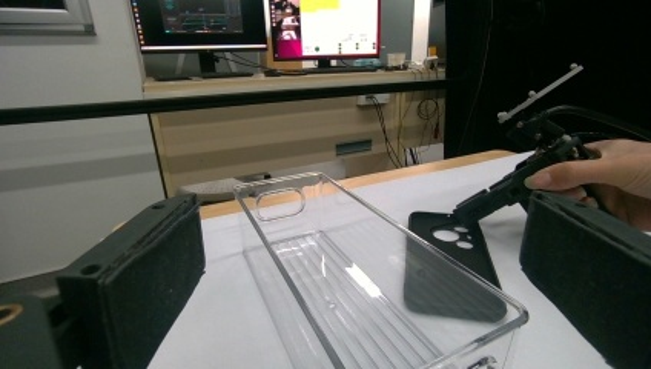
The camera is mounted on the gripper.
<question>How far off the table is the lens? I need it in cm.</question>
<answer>18.7</answer>
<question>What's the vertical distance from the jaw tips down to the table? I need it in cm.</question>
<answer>14.1</answer>
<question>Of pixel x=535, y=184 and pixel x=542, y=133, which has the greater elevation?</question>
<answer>pixel x=542, y=133</answer>
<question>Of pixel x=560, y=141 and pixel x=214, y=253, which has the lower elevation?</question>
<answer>pixel x=214, y=253</answer>
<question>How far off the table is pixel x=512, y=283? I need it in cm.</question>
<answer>0.0</answer>
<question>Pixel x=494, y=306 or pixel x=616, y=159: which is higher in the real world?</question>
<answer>pixel x=616, y=159</answer>
